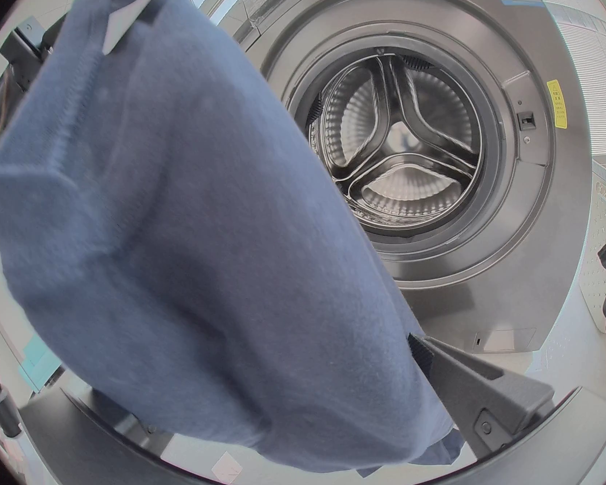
- nearer of the point at 332,156 and the point at 402,143: the point at 402,143
- nearer of the point at 418,201 and the point at 456,174: the point at 456,174
- nearer of the point at 375,94 and the point at 465,269: the point at 465,269
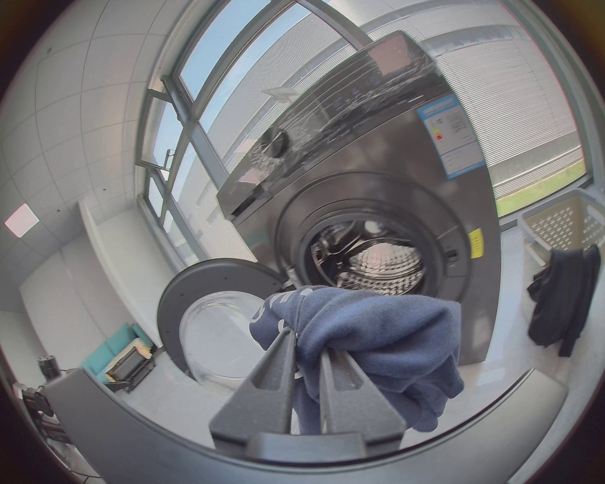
- nearer of the point at 229,110 and the point at 408,188: the point at 408,188
- nearer of the point at 186,256 and the point at 310,314: the point at 310,314
- nearer of the point at 378,119 and the point at 326,152: the point at 378,119
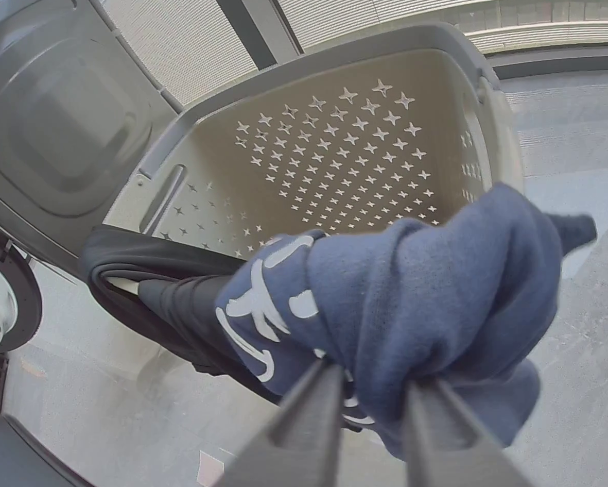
- nearer of the point at 153,387 and the point at 276,155: the point at 276,155
- nearer of the point at 153,203 and the point at 211,159: the point at 153,203
- nearer of the point at 343,24 and the point at 193,241: the point at 193,241
